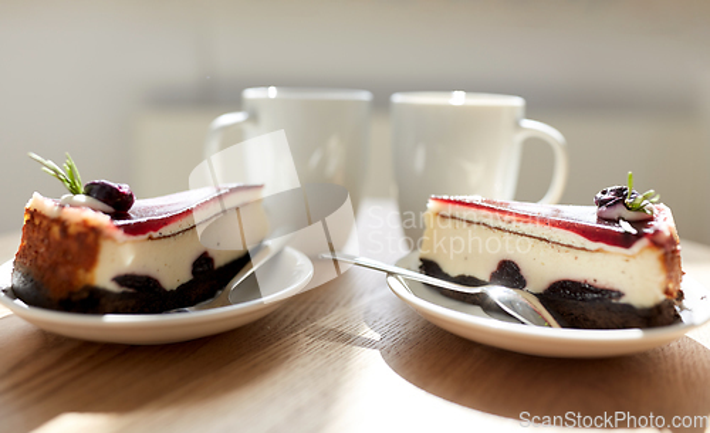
How far off is the dark crumb layer at 574,303 from whoever took this picture? Answer in a sentence. -> The distance from the camera to the dark crumb layer at 574,303 comes out to 0.329 m.
Find which of the point at 453,163 and the blueberry at 614,196 lies farther from the camera. Answer in a sentence. -> Between the point at 453,163 and the blueberry at 614,196, the greater distance from the camera belongs to the point at 453,163.
Compute the depth of the slice of cheesecake at 560,259 in camera coordinates. Answer in a sentence. -> The slice of cheesecake at 560,259 sits 0.334 m from the camera.
Given the berry glaze topping at 574,219 and the white ceramic cup at 463,149, return the one closer to the camera. Answer in a sentence. -> Depth-wise, of the berry glaze topping at 574,219 and the white ceramic cup at 463,149, the nearer is the berry glaze topping.
